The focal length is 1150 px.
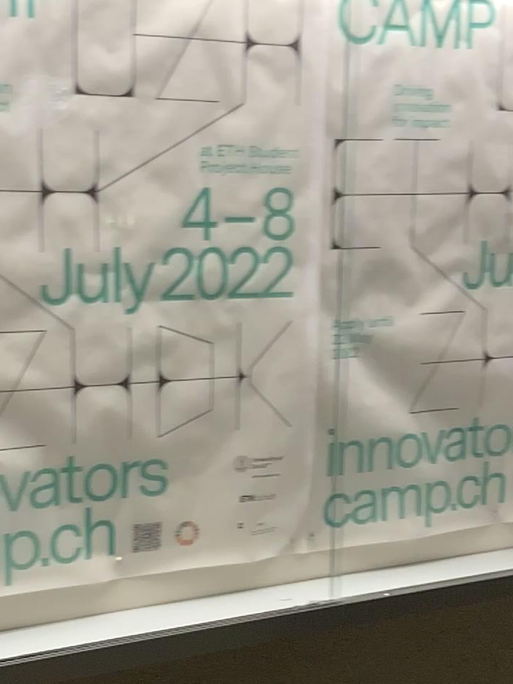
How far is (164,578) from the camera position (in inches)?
83.8

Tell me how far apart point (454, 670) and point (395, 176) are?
3.61 ft

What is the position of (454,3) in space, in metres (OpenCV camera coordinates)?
(0.38, -0.65, 2.27)

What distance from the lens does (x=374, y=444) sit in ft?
7.61

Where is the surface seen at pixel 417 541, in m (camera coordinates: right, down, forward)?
(0.33, 0.42, 2.40)

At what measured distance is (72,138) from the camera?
76.2 inches

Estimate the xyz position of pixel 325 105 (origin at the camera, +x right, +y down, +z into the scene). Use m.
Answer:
(0.13, -0.43, 2.16)

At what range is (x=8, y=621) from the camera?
1.99 meters

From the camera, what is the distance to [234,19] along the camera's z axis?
6.72ft

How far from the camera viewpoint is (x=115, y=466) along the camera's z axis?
2051 millimetres

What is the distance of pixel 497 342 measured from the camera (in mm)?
2427

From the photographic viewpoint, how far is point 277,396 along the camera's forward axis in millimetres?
2191

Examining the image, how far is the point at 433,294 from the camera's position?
2334 millimetres

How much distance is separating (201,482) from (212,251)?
0.43 metres
